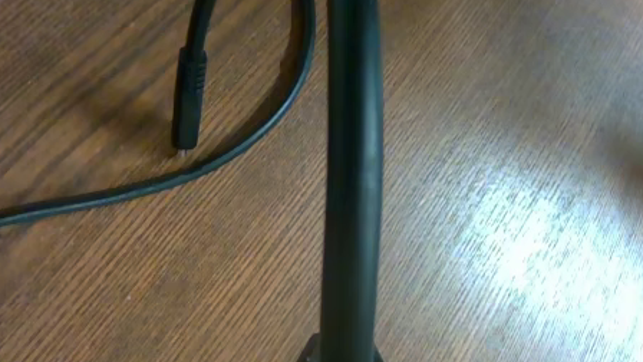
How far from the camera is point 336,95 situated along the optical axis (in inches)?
2.46

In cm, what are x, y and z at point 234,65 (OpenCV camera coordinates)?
(-3.7, -4.9, 20.4)

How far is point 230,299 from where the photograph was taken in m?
0.185

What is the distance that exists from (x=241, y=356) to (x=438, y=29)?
182 mm

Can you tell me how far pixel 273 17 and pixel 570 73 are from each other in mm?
173

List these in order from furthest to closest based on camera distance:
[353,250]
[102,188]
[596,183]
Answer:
[596,183], [102,188], [353,250]

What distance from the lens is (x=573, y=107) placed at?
0.258 metres

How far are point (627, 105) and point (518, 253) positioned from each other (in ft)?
0.416

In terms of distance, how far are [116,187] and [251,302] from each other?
0.222 feet

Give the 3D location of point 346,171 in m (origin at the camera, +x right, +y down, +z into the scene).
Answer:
(0.003, -0.001, 0.061)

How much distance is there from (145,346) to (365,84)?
15.2 cm

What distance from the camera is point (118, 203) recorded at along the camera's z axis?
180 millimetres

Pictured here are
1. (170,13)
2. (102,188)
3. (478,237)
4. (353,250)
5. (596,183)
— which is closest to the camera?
(353,250)

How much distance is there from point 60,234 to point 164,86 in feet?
0.224

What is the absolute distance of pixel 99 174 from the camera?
0.592 ft

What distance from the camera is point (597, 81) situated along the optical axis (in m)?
0.267

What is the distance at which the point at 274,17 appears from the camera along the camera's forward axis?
21.3 cm

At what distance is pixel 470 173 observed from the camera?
9.01 inches

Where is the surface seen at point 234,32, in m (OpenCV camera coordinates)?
(-0.037, -0.064, 0.207)

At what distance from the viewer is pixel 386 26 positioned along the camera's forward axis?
230 millimetres

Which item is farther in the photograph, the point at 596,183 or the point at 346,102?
the point at 596,183

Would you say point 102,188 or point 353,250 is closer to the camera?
point 353,250

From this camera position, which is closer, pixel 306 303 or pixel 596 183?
pixel 306 303
